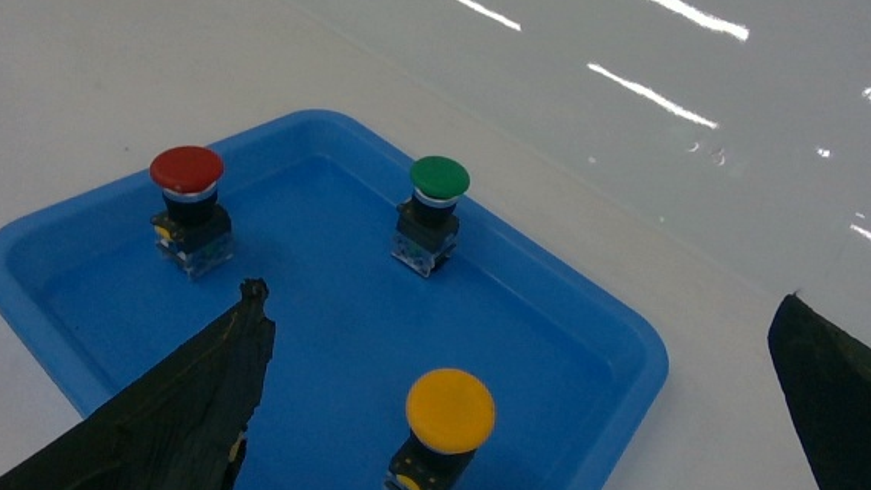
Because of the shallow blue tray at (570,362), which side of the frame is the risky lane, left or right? right
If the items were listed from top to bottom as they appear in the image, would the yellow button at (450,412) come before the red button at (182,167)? no
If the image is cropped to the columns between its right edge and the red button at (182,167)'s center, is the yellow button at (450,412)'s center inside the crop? yes
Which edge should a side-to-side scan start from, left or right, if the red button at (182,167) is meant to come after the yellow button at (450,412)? right
